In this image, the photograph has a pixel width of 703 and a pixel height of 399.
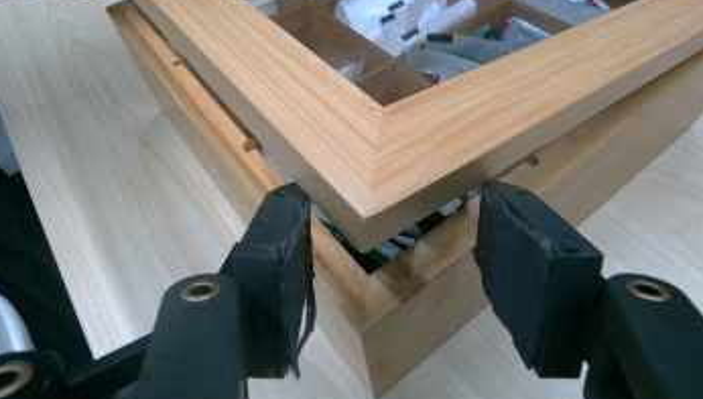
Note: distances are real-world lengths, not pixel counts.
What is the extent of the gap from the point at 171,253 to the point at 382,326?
144 mm

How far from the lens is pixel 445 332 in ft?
0.570

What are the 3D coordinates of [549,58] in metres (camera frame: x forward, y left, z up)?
(0.127, -0.058, 0.041)

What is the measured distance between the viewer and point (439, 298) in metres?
0.131

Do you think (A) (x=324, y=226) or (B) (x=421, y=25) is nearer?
(A) (x=324, y=226)

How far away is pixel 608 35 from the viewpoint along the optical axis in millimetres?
142

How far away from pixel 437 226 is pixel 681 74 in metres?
0.131

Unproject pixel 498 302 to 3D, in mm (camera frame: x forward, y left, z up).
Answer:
(87, -29, -20)

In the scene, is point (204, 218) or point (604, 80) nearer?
point (604, 80)

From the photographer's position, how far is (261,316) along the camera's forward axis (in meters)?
0.073

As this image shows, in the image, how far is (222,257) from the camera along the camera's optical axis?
0.221 meters

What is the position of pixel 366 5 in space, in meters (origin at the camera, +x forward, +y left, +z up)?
(0.229, -0.008, 0.102)

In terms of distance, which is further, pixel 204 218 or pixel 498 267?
pixel 204 218

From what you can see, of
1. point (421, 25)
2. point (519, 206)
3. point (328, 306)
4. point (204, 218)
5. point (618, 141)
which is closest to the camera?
point (519, 206)

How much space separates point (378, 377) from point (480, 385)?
0.156 feet

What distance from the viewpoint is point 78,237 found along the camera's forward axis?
0.238m

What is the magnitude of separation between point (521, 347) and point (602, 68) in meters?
0.087

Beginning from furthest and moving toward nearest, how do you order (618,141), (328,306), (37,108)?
(37,108) → (618,141) → (328,306)

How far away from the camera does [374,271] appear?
125 mm

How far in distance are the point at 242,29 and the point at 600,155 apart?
13.3cm

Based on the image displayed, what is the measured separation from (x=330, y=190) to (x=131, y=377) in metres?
0.045

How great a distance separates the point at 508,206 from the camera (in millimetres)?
85

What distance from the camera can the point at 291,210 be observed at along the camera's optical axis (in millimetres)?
86
